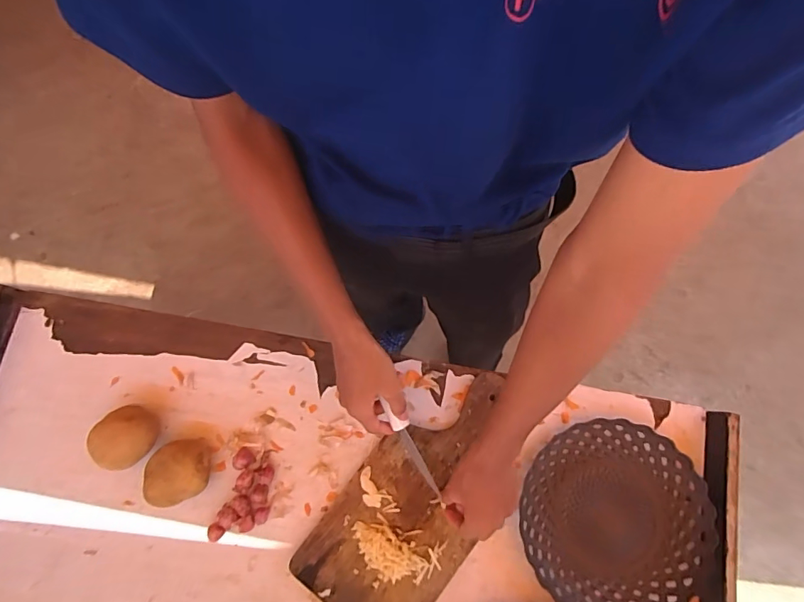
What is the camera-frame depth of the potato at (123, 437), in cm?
57.7
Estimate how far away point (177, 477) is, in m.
0.540
